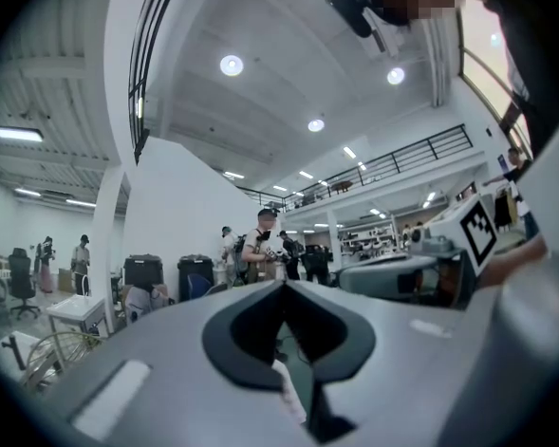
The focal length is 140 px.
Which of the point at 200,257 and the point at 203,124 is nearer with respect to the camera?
the point at 200,257

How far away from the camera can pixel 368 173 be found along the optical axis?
4724mm

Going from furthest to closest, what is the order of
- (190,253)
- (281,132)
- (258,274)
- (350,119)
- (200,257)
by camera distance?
(281,132), (350,119), (190,253), (200,257), (258,274)

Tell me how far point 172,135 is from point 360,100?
26.187 ft

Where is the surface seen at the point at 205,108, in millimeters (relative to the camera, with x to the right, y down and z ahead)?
(-2812, -4257, 4018)

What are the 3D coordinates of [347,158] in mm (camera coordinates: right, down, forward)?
(3891, -3661, 7117)

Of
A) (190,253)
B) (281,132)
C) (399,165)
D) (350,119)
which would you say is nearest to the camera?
(190,253)

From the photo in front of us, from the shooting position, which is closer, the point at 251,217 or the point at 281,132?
the point at 251,217

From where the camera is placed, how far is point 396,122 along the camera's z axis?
3.943 meters

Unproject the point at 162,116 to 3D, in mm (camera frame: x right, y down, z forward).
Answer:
(-3628, -3213, 2926)

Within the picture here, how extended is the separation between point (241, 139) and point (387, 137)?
21.914 ft

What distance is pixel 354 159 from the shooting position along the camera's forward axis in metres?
7.260

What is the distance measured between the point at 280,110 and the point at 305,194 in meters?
4.212

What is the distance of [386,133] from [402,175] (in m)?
2.626

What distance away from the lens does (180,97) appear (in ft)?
10.724

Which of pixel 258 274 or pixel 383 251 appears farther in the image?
pixel 383 251

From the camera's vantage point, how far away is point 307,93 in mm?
3776

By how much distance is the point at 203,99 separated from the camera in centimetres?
360.9

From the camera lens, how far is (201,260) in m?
2.153

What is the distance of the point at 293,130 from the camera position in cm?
549.0

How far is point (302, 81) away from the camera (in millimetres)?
3318

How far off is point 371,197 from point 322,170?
15.293 ft

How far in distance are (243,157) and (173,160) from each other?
4.963 metres
